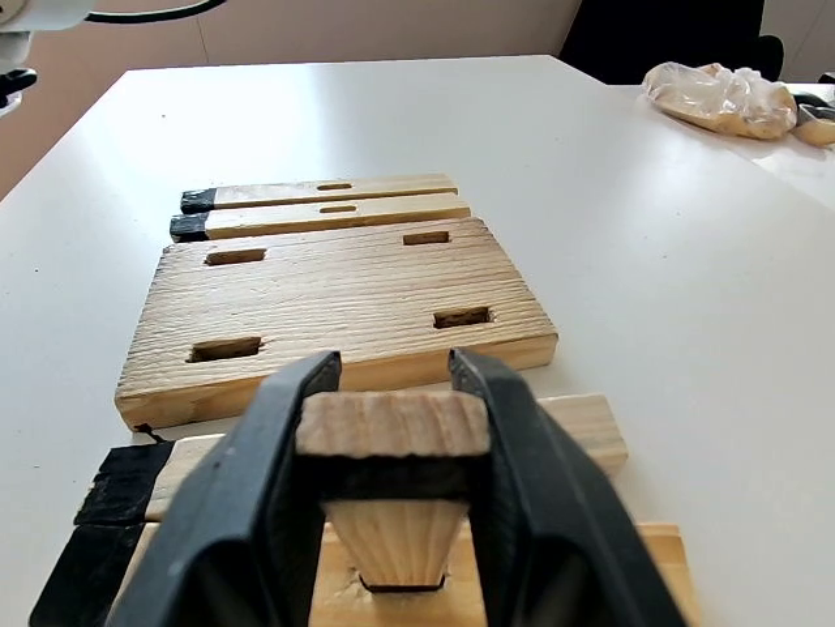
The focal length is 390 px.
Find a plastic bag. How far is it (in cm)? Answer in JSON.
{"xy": [718, 98], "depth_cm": 49.8}
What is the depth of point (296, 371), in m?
0.079
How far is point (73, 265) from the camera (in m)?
0.276
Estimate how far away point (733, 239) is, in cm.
31.7
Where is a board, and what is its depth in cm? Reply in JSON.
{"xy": [393, 294], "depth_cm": 21.7}
